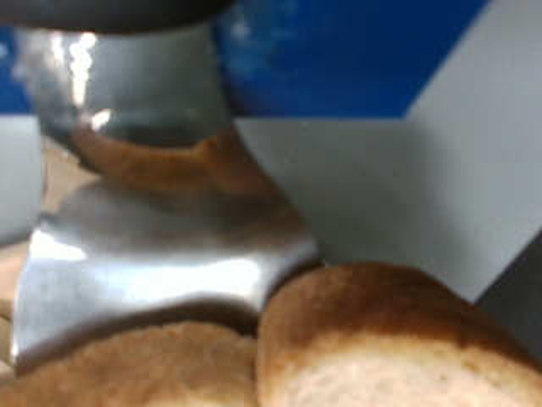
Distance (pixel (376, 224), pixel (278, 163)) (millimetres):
38
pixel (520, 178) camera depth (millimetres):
166
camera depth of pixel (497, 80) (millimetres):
152
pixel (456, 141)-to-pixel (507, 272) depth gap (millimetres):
24
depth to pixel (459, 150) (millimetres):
157
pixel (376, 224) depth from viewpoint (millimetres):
161
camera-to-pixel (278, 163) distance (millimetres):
148
